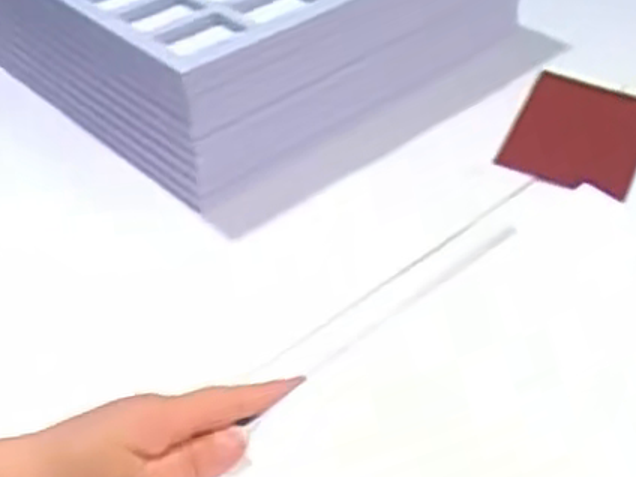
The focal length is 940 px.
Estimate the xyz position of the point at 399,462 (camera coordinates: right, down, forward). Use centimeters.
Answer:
(4.4, 12.2, 51.5)

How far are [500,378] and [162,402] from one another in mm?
207

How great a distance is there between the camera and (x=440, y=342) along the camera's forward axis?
0.519 meters

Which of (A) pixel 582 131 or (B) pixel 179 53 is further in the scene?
(A) pixel 582 131

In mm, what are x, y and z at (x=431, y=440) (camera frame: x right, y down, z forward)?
(62, 111, 521)

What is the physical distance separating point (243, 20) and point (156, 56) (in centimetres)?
7.0

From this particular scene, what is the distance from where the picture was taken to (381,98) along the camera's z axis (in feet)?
2.484

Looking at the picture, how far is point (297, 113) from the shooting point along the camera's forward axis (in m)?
0.702

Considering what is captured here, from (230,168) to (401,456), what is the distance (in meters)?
0.264

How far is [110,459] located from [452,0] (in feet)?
1.613

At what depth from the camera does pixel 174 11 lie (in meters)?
0.722

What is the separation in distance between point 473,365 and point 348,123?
27.7 centimetres

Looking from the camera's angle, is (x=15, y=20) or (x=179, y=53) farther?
(x=15, y=20)

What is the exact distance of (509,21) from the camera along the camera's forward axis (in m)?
0.822

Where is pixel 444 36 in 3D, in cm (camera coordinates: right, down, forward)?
(10.6, -16.9, 77.5)

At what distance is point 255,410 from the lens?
46.4 centimetres

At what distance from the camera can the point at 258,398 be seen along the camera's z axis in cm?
46.5

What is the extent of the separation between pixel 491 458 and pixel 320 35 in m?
0.319

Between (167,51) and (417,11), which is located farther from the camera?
(417,11)

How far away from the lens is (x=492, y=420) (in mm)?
538

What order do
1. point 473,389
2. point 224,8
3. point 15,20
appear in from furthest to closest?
point 15,20, point 224,8, point 473,389

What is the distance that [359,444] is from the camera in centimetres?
50.4

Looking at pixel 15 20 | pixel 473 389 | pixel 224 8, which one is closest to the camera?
pixel 473 389
